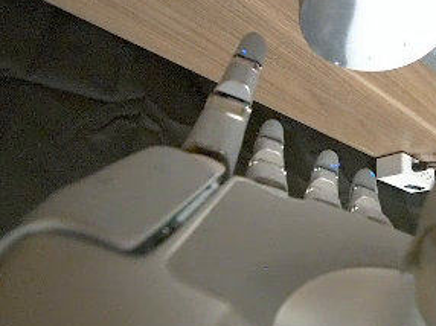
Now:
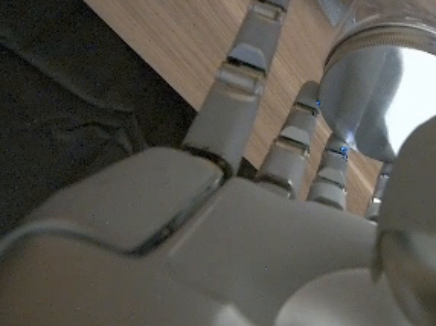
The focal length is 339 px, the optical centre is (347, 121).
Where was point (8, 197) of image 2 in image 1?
hidden
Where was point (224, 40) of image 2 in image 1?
[203, 0]
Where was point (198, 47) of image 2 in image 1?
[181, 15]
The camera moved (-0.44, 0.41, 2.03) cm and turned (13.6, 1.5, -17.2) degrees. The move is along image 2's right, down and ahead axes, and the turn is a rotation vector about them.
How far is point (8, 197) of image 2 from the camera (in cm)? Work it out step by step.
Match in image 1: hidden, so can't triangulate
Estimated depth ≈ 28.2 cm
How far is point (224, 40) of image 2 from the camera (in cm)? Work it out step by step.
Match in image 1: (203, 0)
Lens distortion: small, but non-square pixels can throw off triangulation
Estimated depth ≈ 31.8 cm
